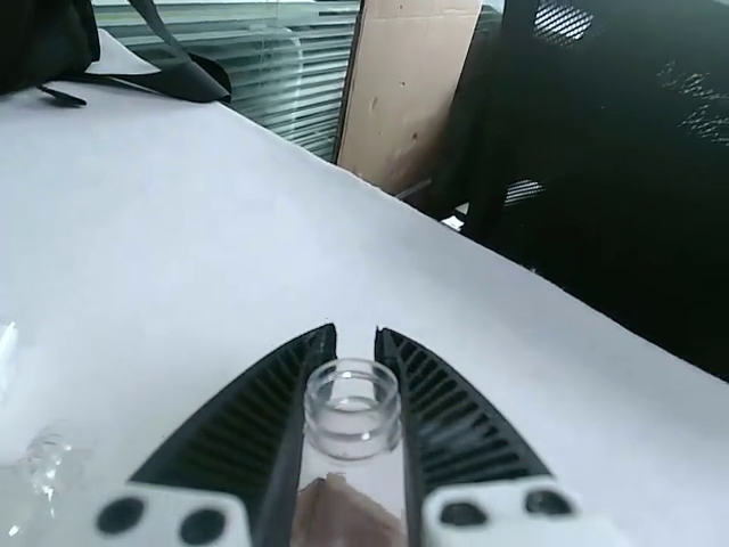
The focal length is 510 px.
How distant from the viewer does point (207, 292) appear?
0.969 ft

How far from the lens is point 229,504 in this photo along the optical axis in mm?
74

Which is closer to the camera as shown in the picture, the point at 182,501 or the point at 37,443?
the point at 182,501

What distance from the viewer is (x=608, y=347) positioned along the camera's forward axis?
34.7 cm

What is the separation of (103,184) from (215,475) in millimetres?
324

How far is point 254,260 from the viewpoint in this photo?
32.9cm

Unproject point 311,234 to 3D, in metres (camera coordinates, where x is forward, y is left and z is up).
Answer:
(0.370, 0.045, 0.029)

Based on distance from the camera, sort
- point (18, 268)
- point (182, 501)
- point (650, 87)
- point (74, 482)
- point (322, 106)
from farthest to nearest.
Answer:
point (322, 106)
point (650, 87)
point (18, 268)
point (74, 482)
point (182, 501)

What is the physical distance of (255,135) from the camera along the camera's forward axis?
1.558 feet

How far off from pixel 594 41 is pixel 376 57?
0.881m

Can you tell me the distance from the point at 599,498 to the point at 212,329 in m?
0.213

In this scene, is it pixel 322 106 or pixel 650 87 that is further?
pixel 322 106

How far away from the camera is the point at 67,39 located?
436 millimetres

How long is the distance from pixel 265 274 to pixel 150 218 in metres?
0.087

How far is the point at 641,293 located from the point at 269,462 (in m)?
0.471

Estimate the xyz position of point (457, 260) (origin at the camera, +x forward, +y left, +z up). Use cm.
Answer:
(38.9, -6.3, 1.0)

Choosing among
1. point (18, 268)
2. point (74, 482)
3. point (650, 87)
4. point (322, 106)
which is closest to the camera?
point (74, 482)

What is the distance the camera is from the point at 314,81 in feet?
3.758

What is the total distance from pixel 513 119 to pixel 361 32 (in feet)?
2.428

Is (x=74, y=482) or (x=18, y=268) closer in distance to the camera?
(x=74, y=482)

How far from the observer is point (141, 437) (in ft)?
0.715

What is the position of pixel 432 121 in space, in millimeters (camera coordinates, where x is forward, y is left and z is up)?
(1592, -181, 473)

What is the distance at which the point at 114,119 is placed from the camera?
426 mm
